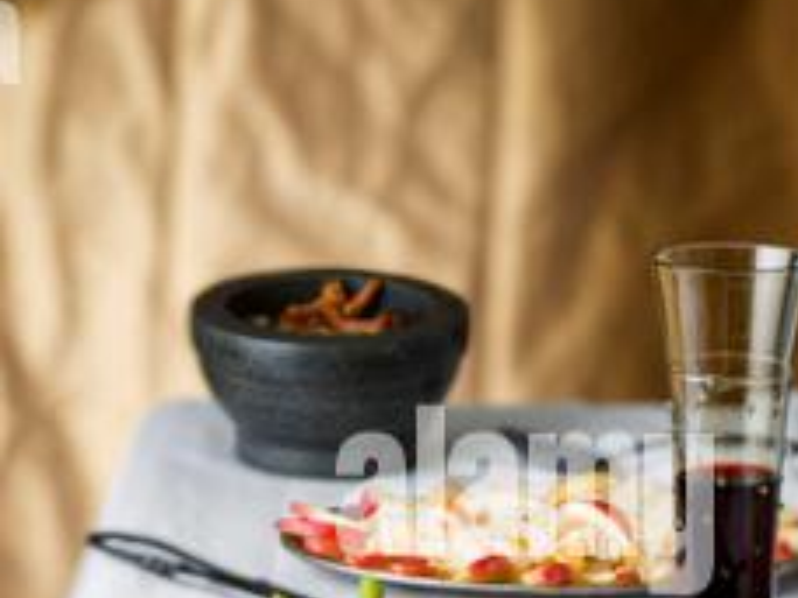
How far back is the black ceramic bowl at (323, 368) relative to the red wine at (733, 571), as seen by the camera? Approx. 0.42 m
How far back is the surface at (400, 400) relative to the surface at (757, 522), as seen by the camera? Approx. 0.45 m
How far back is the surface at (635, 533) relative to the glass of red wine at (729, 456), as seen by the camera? Approx. 0.25 m
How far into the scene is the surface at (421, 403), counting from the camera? Approx. 2.11 m
